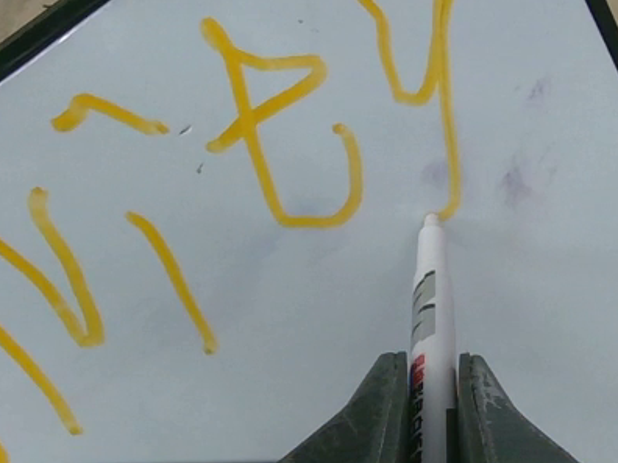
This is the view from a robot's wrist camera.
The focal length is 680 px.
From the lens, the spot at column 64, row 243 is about 7.1 inches away.
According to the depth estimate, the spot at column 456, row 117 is 7.1 inches from the camera.
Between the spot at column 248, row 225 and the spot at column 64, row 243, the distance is 1.7 inches.
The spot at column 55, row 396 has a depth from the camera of 7.7 inches.
